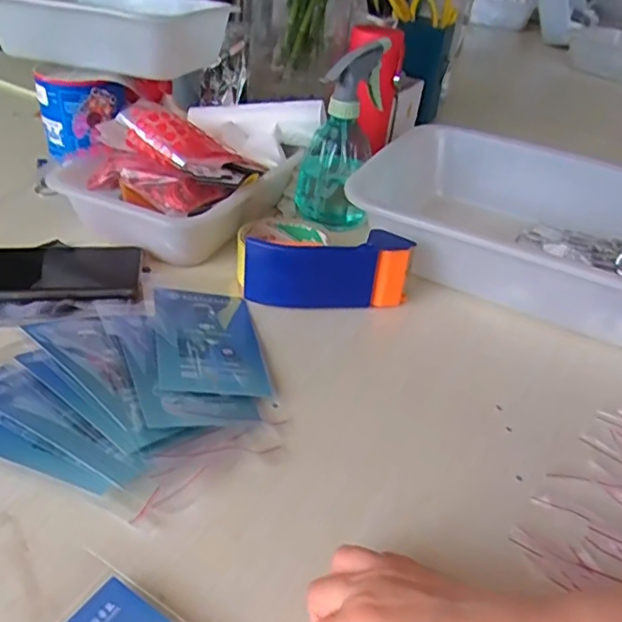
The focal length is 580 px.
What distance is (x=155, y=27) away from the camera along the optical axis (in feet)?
1.78

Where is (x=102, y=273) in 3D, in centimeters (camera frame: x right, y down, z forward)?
(-19.9, -3.6, 55.6)

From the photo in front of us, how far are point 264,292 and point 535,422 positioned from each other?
244 millimetres

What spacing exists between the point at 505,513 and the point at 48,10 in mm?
608

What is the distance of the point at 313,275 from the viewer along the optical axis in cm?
50.1

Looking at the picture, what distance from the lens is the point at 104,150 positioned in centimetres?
57.8

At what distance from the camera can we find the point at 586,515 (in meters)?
0.36

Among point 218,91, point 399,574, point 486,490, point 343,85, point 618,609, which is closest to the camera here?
point 618,609

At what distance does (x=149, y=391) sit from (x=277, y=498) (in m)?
0.11

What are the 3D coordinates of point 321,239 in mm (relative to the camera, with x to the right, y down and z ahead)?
(10, -68, 552)

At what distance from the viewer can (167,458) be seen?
34.8cm

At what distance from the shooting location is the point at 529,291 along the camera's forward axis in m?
0.50

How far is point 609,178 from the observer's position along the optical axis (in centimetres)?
63.7

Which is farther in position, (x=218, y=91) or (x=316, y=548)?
(x=218, y=91)

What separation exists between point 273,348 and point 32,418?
183 mm

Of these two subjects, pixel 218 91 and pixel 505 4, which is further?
pixel 505 4

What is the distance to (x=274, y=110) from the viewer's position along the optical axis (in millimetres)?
651

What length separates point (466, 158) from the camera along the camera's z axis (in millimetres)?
691

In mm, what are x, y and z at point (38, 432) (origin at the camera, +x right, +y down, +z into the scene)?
(-167, 74, 356)

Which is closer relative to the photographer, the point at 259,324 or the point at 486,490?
the point at 486,490

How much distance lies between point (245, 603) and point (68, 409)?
0.536 feet

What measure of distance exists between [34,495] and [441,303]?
373mm

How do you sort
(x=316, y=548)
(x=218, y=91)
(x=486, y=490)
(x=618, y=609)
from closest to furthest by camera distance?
(x=618, y=609) < (x=316, y=548) < (x=486, y=490) < (x=218, y=91)
